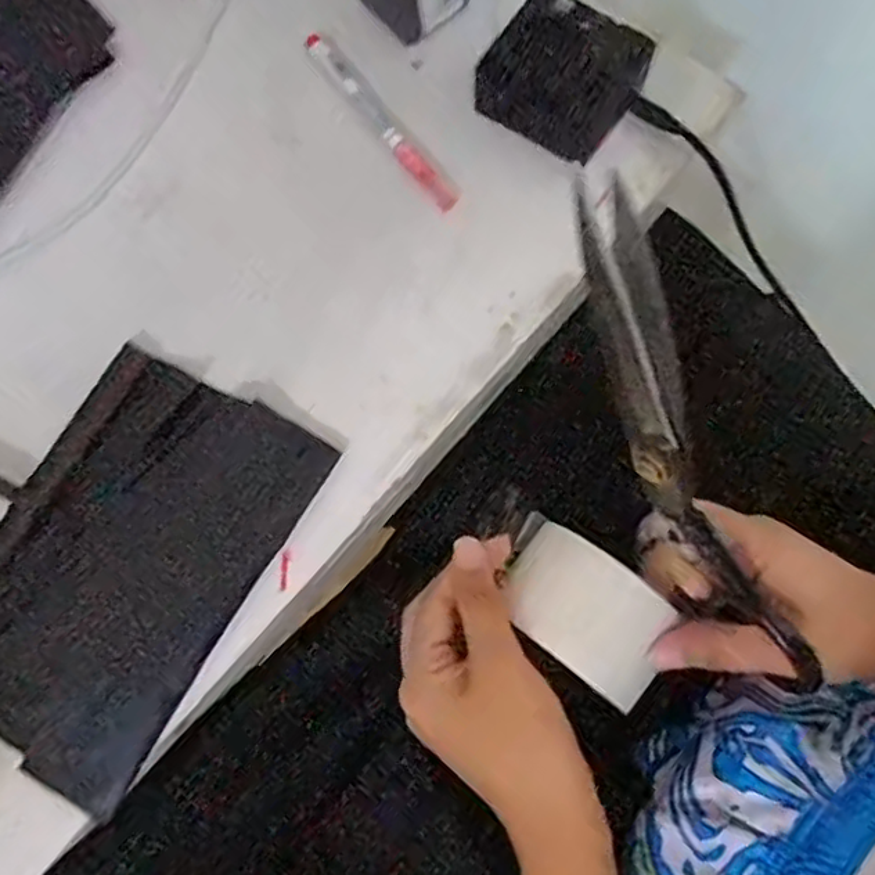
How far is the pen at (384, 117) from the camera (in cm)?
44.9
